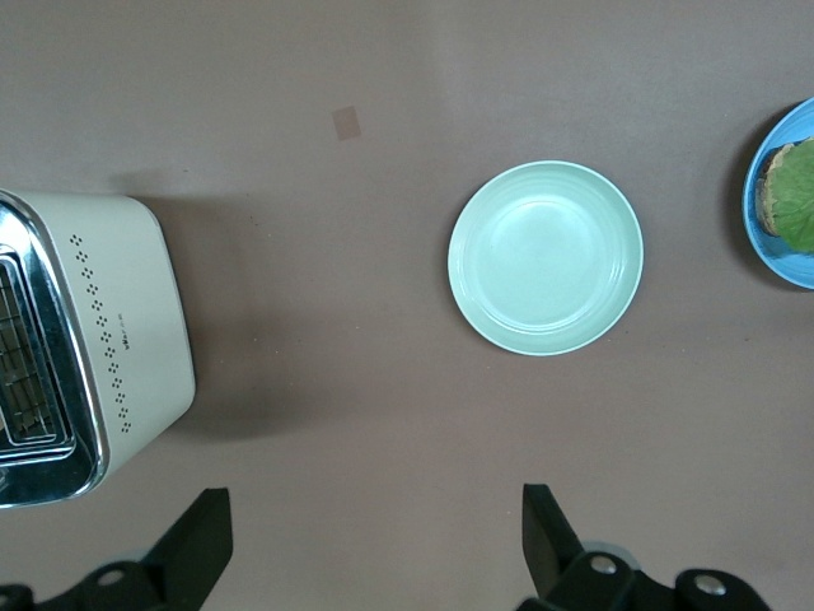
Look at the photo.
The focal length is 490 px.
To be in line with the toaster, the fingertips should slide 24 cm to the left.
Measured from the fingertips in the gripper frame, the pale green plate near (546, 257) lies 15 cm to the right, 9 cm up and 36 cm forward.
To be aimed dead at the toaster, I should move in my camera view up.
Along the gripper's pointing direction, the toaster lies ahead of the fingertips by 25 cm.
